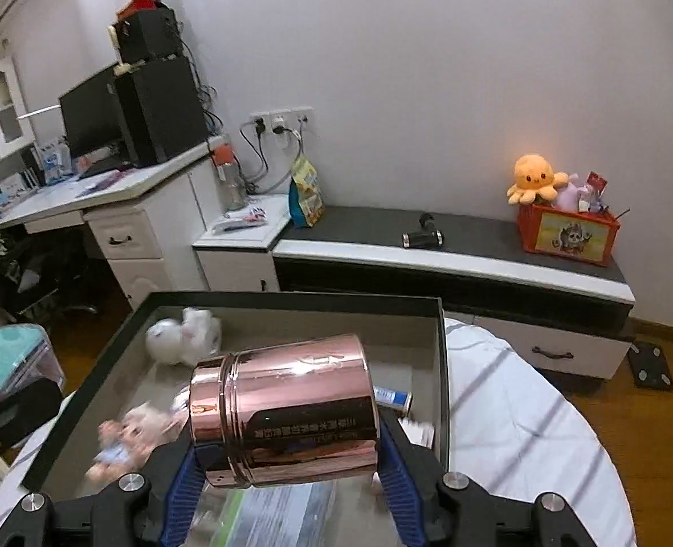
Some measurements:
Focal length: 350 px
Which is closer: the flat packet at x=274, y=529, the white toy at x=178, y=335?
Answer: The flat packet is in front.
Let me check the distance from the flat packet at x=274, y=529 to the white desk at x=138, y=203. No need to be exact.
Answer: approx 39 in
What's the distance to the rose-gold metal canister at x=286, y=409 from the camera position? No need to be exact.
Answer: Looks like 3 in.
How much more remote from the camera is pixel x=500, y=213 than the white desk at x=138, y=203? No need to be exact.
Answer: Roughly 10 in.
